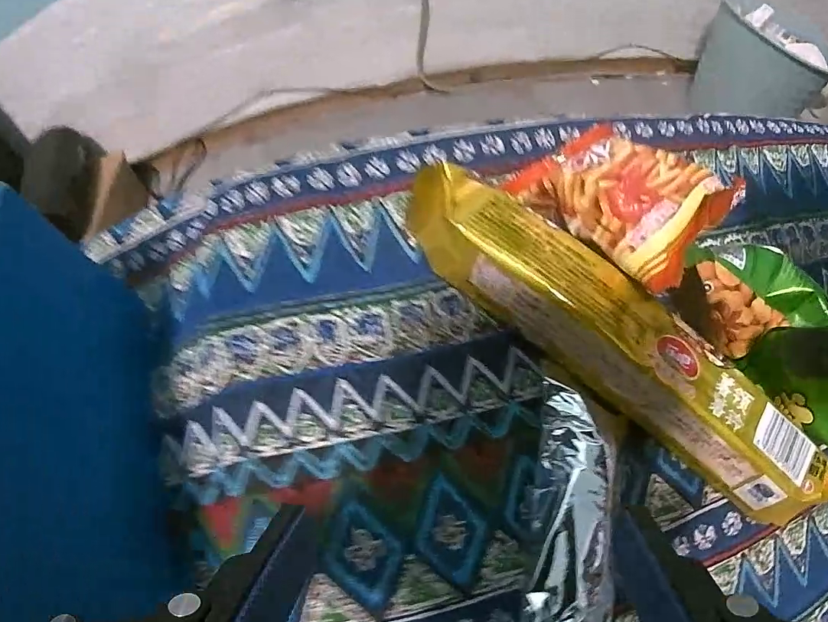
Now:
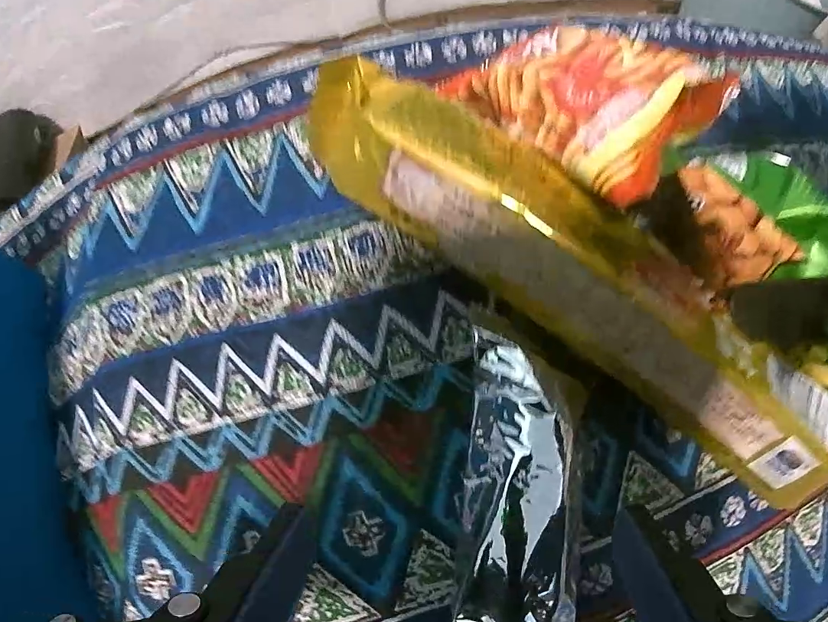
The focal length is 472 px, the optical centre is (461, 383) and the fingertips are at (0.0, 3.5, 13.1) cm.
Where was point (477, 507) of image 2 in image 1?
[545, 509]
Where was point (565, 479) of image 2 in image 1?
[609, 490]
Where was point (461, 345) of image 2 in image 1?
[529, 389]
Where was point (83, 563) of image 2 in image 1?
[182, 558]
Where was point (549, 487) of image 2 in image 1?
[598, 496]
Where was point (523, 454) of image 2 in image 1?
[581, 468]
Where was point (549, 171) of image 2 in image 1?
[601, 265]
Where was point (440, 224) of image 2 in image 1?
[513, 309]
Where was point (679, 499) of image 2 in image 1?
[690, 512]
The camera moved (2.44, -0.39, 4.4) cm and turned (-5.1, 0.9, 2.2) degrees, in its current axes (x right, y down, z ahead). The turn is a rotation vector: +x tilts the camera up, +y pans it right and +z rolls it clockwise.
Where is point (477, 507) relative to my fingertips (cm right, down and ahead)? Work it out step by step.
Match in image 1: (545, 509)
Lens distortion: small
Without the rotation = (545, 509) rotated by (5.1, -0.9, -2.2) degrees = (540, 462)
Shift in x = 540 - 477 = 63 px
Pixels from centre = 540 - 461 = 79 px
Depth = (focal length · move right - pixels from centre · move ahead) / shift = (472 · 2.44 - 79 · 4.4) / 63 = (1151.68 - 347.6) / 63 = 804.08 / 63 = 12.8 cm
Right of the camera = (x - centre x) · depth / focal length = (477 - 461) · 12.8 / 472 = 0.4 cm
Down from the camera = (y - centre y) · depth / focal length = (507 - 383) · 12.8 / 472 = 3.4 cm
Offset = (right, down, depth) - fingertips = (0.4, 3.4, 12.8) - (0.0, 3.5, 13.1) = (0.4, -0.1, -0.3) cm
Is that point where the fingertips would close? yes
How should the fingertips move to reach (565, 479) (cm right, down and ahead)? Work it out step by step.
Match in image 1: (609, 490)
Lens distortion: too large to triangulate
Depth by eye ≈ 11.9 cm
Right of the camera = (x - centre x) · depth / focal length = (565 - 461) · 11.9 / 472 = 2.6 cm
Down from the camera = (y - centre y) · depth / focal length = (479 - 383) · 11.9 / 472 = 2.4 cm
Offset = (right, down, depth) - fingertips = (2.6, 2.4, 11.9) - (0.0, 3.5, 13.1) = (2.6, -1.1, -1.2) cm
Is that point where the fingertips would close? maybe
